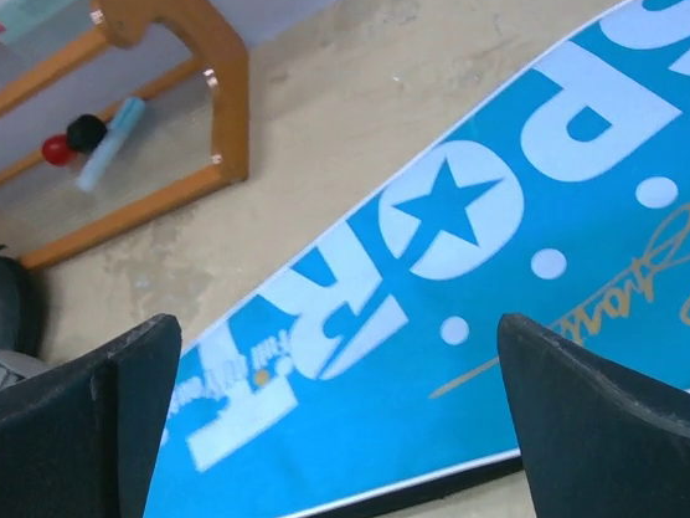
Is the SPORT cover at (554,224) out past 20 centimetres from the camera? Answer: Yes.
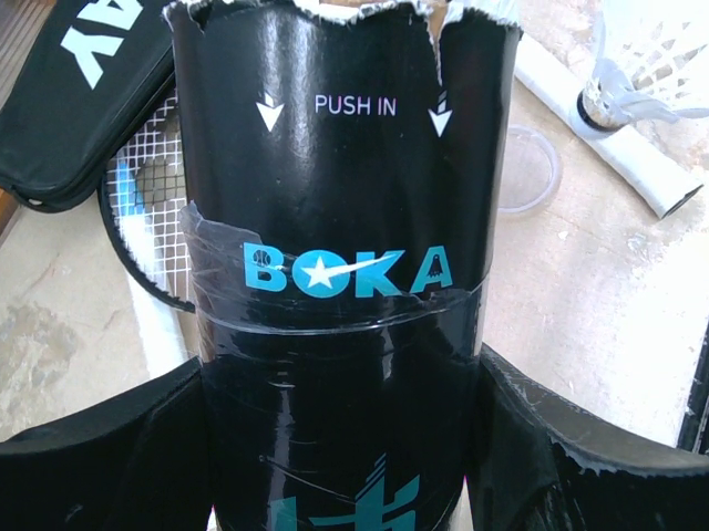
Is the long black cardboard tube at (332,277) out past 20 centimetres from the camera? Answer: No.
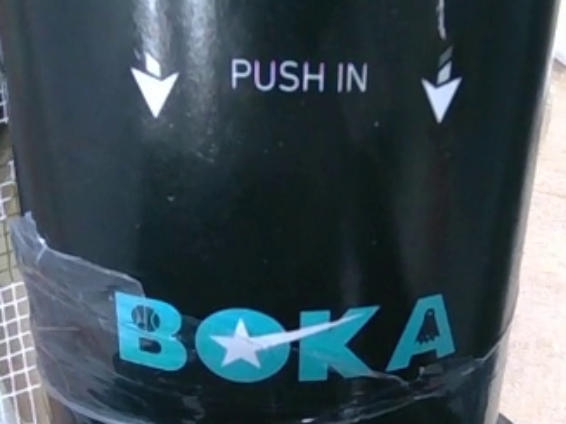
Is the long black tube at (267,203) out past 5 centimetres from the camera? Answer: Yes.
